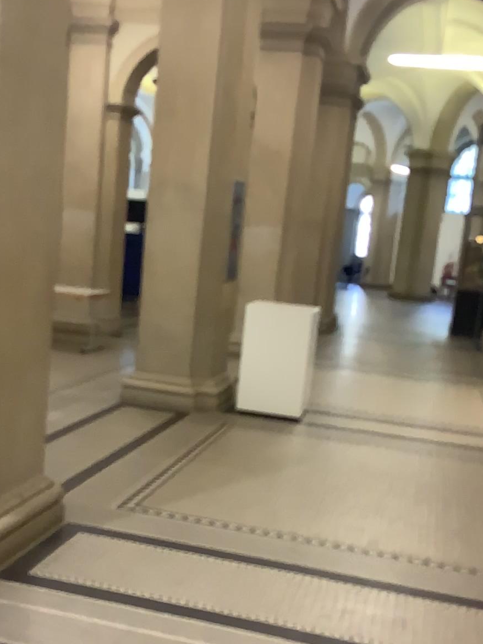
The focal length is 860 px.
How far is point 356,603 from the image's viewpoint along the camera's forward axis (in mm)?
3844

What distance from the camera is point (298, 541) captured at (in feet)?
14.8

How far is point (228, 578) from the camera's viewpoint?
3.98m

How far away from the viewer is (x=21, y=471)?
423 cm

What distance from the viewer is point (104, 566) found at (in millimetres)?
3963

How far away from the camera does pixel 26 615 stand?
3.37m

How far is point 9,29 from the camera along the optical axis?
3.75m

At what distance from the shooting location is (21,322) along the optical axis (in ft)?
13.6

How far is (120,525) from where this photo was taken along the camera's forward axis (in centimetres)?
450

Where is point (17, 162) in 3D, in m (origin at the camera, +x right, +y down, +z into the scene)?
(-1.02, -0.73, 3.95)
